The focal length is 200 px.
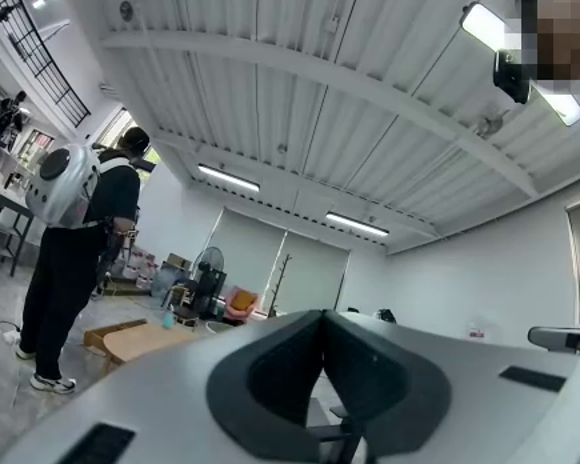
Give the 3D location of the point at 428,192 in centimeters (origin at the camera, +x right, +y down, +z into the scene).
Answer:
(193.8, -53.1, 238.4)

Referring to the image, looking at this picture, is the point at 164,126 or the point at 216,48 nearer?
the point at 216,48

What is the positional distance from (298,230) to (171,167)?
3232mm

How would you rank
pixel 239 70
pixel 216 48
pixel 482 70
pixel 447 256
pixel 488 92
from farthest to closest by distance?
pixel 447 256 → pixel 239 70 → pixel 216 48 → pixel 488 92 → pixel 482 70

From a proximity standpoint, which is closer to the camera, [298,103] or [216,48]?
[216,48]

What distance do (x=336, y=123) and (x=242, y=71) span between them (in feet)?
3.707

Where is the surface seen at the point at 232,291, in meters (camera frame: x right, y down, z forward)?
(-1.226, 1.266, 4.221)

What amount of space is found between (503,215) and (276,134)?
3365 mm

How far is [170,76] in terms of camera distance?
191.9 cm

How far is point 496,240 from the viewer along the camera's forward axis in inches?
76.49

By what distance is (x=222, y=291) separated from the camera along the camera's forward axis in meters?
4.417

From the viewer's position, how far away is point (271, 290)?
454.5 centimetres

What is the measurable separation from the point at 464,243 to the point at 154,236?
6371 millimetres

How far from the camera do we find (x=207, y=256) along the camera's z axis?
12.188ft

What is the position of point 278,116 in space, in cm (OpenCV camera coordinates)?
(-16.5, -132.9, 211.2)

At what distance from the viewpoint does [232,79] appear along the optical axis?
177.8 centimetres

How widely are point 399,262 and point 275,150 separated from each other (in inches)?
142.97

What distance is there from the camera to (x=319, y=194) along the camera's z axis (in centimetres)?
311.6

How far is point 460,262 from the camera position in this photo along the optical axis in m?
2.517

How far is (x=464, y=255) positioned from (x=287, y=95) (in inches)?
132.84

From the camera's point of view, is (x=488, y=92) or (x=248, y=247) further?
(x=248, y=247)

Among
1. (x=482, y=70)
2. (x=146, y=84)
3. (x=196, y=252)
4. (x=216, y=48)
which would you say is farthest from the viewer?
(x=196, y=252)

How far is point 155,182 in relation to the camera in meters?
4.861
